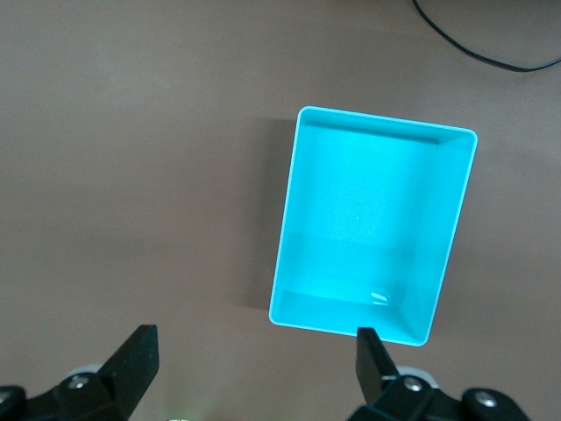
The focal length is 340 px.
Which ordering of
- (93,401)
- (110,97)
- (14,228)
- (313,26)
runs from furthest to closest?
(14,228), (110,97), (313,26), (93,401)

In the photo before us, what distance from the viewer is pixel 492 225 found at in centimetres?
56.6

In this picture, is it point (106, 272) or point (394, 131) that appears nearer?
point (394, 131)

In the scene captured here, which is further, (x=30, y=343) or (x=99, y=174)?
(x=30, y=343)

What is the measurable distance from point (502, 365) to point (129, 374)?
2.308 feet

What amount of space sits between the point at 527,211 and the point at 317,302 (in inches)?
14.97

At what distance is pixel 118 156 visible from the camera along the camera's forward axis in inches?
22.72

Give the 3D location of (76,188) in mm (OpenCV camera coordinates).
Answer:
(-362, -42, 591)

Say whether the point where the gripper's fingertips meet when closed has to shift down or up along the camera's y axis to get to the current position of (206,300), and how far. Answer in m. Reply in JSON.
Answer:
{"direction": "down", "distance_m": 0.102}

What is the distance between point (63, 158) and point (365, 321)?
22.93 inches

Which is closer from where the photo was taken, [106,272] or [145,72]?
[145,72]

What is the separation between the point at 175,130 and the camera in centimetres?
56.4

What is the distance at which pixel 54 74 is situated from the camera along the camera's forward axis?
0.557 metres

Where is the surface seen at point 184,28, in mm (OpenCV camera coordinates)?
(-156, -291, 534)

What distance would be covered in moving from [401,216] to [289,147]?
0.220 meters

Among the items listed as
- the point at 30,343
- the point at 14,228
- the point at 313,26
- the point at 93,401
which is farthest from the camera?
the point at 30,343

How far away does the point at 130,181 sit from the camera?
584mm

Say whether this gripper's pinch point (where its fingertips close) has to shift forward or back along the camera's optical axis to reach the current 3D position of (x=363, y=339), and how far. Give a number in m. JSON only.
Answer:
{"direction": "back", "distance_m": 0.028}

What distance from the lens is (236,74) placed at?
543 millimetres

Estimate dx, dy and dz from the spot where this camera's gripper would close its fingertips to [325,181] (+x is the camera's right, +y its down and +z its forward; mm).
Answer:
(82, -109, 402)

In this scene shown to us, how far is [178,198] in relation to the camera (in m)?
0.585

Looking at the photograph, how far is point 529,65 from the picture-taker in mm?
517

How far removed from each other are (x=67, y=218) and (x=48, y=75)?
0.243 metres

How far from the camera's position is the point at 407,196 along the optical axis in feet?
1.849

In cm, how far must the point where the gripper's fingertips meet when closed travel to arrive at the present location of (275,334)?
48.8

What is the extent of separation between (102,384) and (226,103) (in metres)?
0.501

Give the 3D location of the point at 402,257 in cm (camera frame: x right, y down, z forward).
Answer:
(20.6, 7.8, 58.2)
